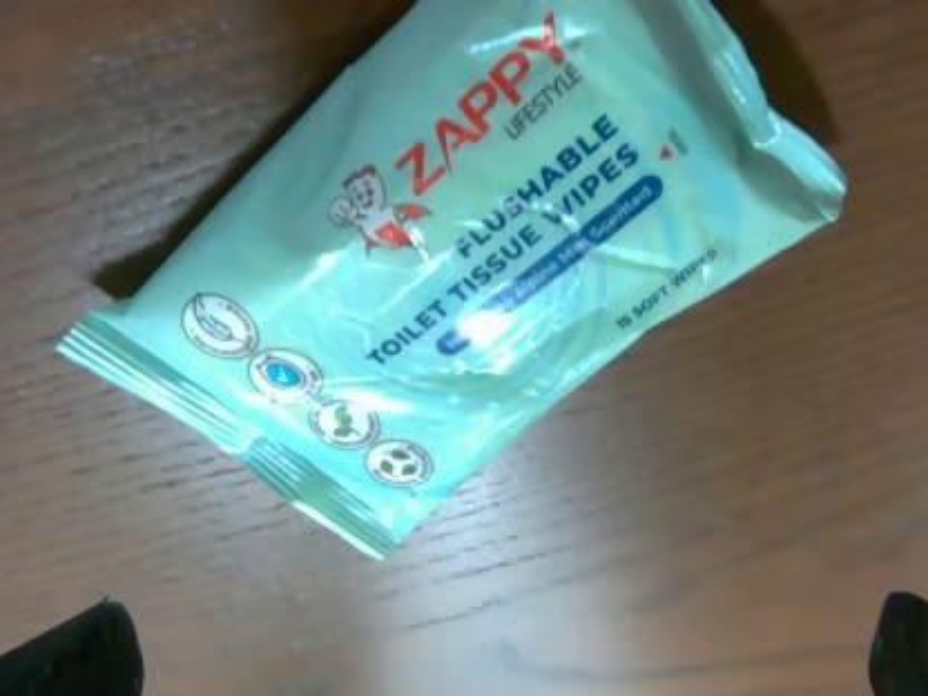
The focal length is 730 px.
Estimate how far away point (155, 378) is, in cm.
14.6
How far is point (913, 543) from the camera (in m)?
0.220
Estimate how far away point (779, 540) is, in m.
0.214
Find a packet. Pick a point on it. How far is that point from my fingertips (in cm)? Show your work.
Where the fingertips would meet: at (491, 664), depth ≈ 9.5 cm
Packet: at (540, 175), depth ≈ 11.9 cm
Forward = object depth - fingertip depth = 11.9 - 9.5 = 2.4 cm
Right of the fingertips ≈ 0.8 cm
Down from the fingertips ≈ -7.1 cm
Total distance = √(forward² + right² + down²) = √(2.4² + 0.8² + (-7.1)²) = 7.5 cm
